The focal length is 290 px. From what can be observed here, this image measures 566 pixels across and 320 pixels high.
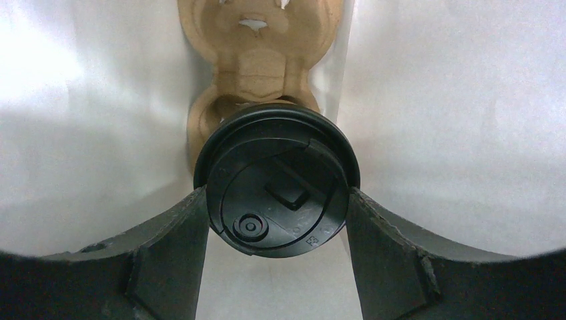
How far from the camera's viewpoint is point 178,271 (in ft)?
0.307

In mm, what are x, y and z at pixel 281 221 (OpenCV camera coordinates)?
(0, 30, 144)

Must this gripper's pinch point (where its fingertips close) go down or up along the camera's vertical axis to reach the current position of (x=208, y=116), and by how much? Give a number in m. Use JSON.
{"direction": "up", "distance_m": 0.045}

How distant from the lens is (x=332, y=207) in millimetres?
141

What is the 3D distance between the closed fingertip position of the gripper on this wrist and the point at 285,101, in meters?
0.062

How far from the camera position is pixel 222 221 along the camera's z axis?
0.143 meters

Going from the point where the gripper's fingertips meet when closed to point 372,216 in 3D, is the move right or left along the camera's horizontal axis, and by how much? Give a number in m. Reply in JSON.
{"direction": "right", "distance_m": 0.034}

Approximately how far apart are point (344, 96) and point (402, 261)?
13.9 cm

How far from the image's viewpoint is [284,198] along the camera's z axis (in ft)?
0.457

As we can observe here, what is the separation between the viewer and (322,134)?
141mm

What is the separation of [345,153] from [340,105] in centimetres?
6.3

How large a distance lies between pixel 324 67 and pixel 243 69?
2.16 inches

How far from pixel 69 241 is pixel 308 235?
0.188 m

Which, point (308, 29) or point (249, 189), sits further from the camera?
point (308, 29)

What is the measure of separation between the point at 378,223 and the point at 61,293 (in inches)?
3.31

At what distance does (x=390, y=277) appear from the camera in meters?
0.084

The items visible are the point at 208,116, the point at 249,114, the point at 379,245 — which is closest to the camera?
the point at 379,245

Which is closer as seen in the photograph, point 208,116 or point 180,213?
point 180,213

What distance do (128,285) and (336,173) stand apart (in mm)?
96

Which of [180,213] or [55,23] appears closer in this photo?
[180,213]

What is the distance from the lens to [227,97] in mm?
175

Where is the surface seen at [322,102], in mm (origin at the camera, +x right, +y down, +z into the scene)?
(27, -40, 195)

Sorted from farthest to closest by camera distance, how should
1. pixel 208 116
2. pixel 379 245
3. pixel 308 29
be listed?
1. pixel 208 116
2. pixel 308 29
3. pixel 379 245

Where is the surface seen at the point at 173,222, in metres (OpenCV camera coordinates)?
(-0.035, 0.020, 0.095)

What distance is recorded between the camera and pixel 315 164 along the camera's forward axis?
0.439 feet

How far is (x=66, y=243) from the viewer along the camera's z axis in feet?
0.704

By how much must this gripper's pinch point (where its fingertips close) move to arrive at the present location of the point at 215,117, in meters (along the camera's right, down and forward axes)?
(-0.040, -0.044, 0.032)
